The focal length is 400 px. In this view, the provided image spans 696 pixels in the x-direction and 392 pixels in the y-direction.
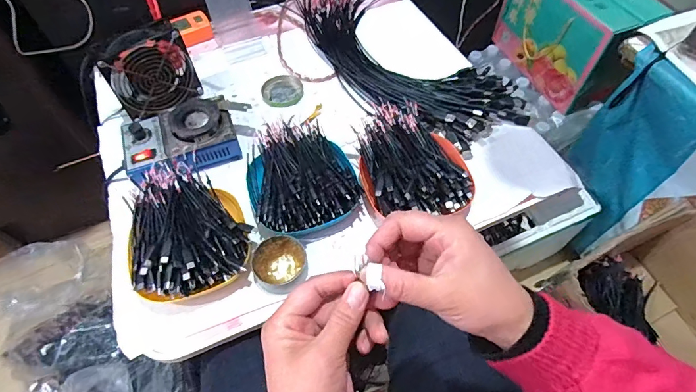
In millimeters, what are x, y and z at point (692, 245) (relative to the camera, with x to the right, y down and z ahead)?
(566, 81, 664)

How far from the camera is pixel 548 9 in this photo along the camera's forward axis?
0.918 m

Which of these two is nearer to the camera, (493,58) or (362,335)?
(362,335)

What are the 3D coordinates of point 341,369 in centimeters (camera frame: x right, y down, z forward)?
(-0.4, 11.5, 26.7)

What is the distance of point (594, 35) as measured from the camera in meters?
0.833

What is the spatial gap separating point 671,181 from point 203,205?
774 mm

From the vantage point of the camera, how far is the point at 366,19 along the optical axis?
768 mm

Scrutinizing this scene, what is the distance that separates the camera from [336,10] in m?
0.758

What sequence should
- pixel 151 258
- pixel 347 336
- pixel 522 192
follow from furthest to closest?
pixel 522 192 → pixel 151 258 → pixel 347 336

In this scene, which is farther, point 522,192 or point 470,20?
point 470,20

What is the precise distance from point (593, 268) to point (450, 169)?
364 mm

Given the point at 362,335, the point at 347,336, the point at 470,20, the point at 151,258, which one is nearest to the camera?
the point at 347,336

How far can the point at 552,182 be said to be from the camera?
54.7cm

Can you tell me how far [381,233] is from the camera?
0.960 feet

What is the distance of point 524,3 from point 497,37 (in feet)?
0.437

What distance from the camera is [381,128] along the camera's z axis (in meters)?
0.527

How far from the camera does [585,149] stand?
2.708 ft

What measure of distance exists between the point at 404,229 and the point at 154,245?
0.300 meters

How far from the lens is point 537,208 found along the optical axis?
103.3 cm

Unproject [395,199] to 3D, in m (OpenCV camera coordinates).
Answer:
(0.056, 0.004, 0.477)

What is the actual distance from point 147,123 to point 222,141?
113mm

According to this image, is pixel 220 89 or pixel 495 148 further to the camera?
pixel 220 89

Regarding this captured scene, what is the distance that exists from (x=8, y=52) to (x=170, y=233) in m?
0.510
